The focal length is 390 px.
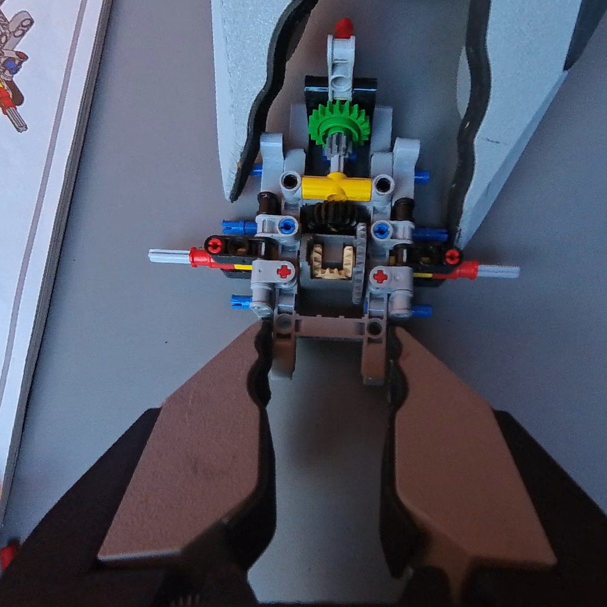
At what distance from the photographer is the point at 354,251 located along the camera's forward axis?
0.477 feet

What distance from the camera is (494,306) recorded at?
0.156 meters

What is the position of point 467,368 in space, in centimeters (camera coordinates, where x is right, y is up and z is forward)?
(6.6, -2.7, 15.0)

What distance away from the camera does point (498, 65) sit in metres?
0.121

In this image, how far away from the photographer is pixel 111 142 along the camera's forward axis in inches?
7.04

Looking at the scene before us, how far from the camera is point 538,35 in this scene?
116 millimetres

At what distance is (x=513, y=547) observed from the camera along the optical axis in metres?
0.056

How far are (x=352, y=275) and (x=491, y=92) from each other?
67 millimetres

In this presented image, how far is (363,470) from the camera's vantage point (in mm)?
141

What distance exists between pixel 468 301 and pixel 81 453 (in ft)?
0.530

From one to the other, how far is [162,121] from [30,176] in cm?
5.6

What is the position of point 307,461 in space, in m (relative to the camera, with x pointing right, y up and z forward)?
(0.002, -0.062, 0.143)

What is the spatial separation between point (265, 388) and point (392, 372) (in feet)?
0.117

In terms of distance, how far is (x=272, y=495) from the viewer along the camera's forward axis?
0.076m

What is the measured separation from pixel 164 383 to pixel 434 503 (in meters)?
0.117

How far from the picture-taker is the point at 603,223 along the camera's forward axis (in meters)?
0.163

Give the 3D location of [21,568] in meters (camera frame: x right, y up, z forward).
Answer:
(-0.044, -0.042, 0.058)
